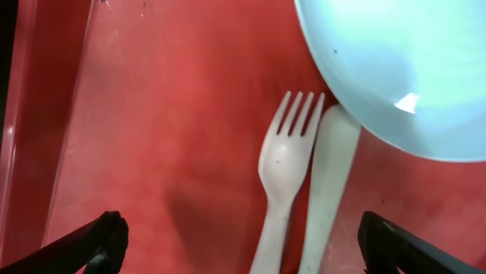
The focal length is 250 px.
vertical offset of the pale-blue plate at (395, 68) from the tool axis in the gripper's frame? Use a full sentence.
On the wrist cam picture, the pale-blue plate at (395, 68) is away from where the fingers aim, vertically, by 2.0 inches up.
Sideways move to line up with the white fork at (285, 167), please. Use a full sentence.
To be in line with the white fork at (285, 167), the fingertips should slide 0.9 inches right.
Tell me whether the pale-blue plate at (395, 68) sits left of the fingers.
no
